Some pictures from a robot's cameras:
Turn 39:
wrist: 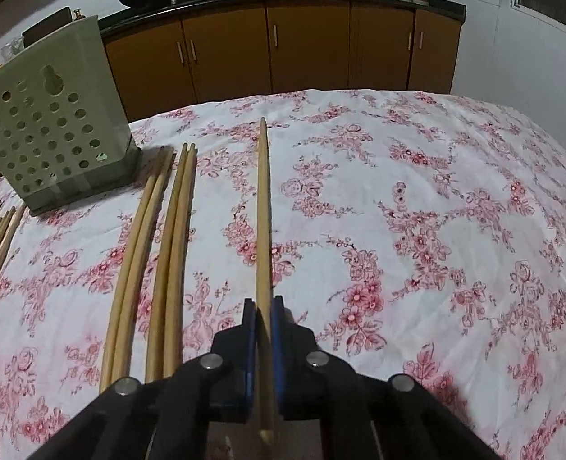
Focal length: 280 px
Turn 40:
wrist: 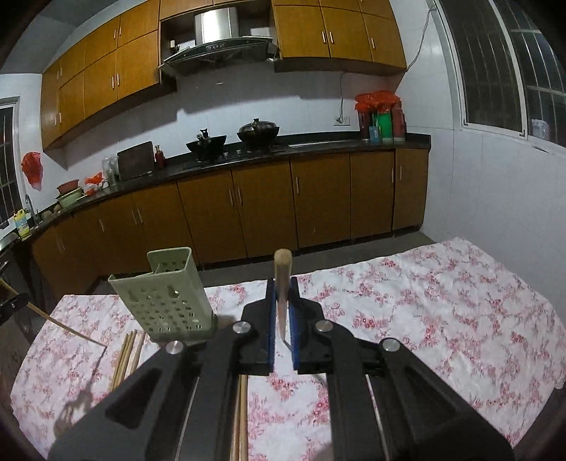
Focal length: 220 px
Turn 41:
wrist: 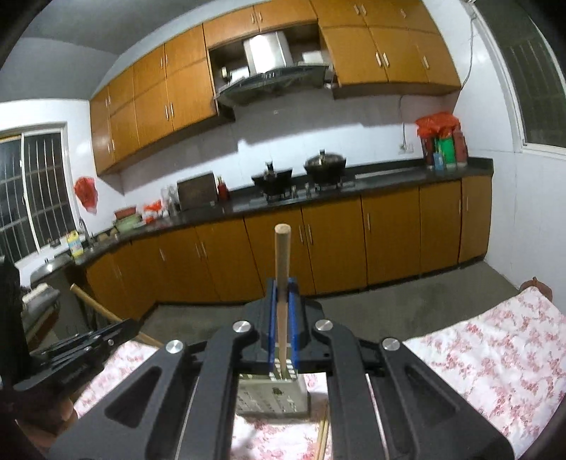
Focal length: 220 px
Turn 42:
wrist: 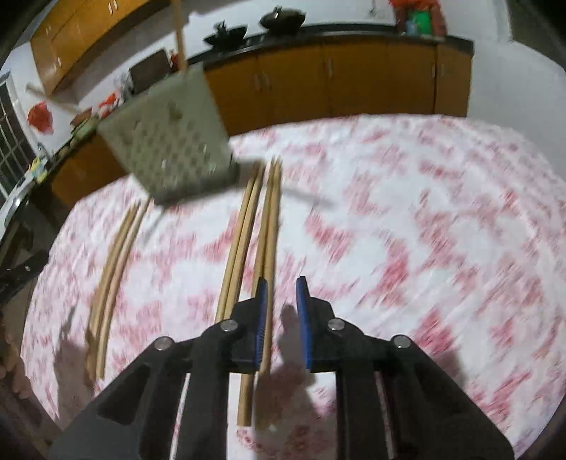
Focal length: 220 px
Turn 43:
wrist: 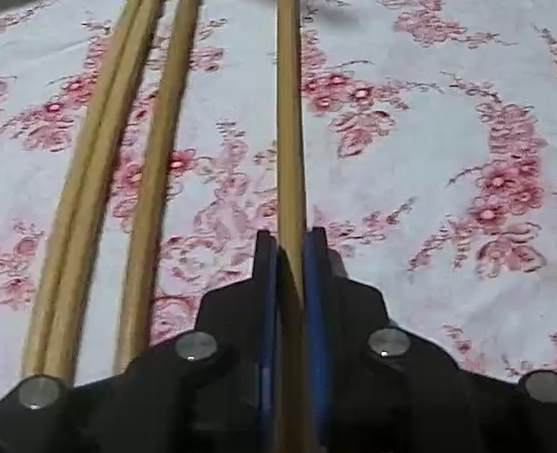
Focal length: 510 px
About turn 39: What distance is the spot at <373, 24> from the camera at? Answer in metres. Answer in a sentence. The camera sees the spot at <373, 24> at a depth of 1.045 meters.
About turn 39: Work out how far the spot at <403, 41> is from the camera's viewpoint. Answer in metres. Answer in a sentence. The depth of the spot at <403, 41> is 1.127 meters.
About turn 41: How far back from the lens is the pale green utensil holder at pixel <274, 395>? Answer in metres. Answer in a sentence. Looking through the camera, the pale green utensil holder at pixel <274, 395> is about 0.225 meters away.
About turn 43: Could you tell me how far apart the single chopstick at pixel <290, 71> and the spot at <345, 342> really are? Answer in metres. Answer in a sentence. The straight-line distance between the single chopstick at pixel <290, 71> and the spot at <345, 342> is 0.103 meters.
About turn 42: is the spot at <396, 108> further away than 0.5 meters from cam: yes
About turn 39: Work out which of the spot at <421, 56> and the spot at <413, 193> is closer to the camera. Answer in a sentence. Out of the spot at <421, 56> and the spot at <413, 193>, closest to the camera is the spot at <413, 193>.
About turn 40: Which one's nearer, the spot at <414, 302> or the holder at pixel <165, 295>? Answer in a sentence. Of the spot at <414, 302> and the holder at pixel <165, 295>, the camera is closer to the holder at pixel <165, 295>.
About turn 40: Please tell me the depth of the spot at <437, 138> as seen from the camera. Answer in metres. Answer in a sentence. The spot at <437, 138> lies at roughly 1.236 meters from the camera.
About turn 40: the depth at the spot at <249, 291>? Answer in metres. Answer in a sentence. The z-distance from the camera to the spot at <249, 291> is 0.405 meters.
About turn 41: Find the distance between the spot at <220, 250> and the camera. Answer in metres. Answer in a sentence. The spot at <220, 250> lies at roughly 1.478 meters from the camera.
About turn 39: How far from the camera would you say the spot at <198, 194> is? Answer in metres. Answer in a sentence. The camera sees the spot at <198, 194> at a depth of 0.189 meters.
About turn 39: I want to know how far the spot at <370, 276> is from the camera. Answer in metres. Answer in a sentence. The distance from the camera to the spot at <370, 276> is 0.140 meters.
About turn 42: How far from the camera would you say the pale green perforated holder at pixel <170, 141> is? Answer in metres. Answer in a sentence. The camera is separated from the pale green perforated holder at pixel <170, 141> by 0.194 meters.
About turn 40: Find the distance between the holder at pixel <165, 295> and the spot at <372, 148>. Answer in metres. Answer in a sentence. Taking depth into account, the holder at pixel <165, 295> and the spot at <372, 148> are 1.494 meters apart.
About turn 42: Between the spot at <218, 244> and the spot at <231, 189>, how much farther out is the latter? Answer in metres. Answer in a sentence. The depth gap between the spot at <218, 244> and the farther spot at <231, 189> is 0.050 meters.
